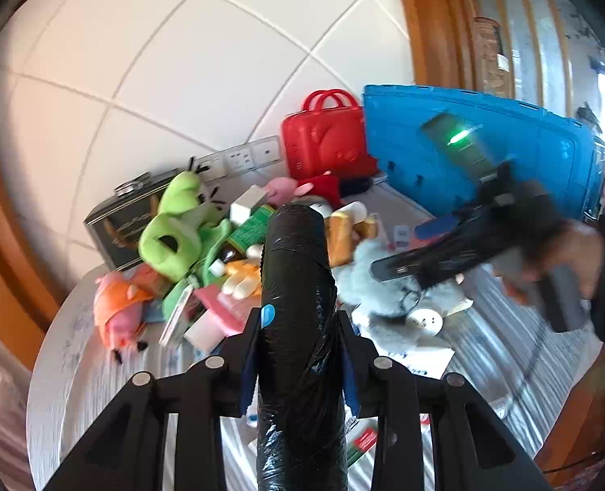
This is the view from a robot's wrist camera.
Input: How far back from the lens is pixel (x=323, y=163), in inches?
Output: Estimated at 25.0 inches.
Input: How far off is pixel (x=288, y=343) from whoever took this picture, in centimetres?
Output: About 8.9 centimetres.
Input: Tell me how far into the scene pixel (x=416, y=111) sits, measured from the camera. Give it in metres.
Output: Close to 0.404 metres.
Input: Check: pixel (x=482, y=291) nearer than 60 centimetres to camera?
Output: yes
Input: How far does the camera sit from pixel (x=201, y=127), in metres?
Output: 0.584 metres or so.
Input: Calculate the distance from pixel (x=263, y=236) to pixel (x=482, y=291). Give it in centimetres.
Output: ~38.1 centimetres
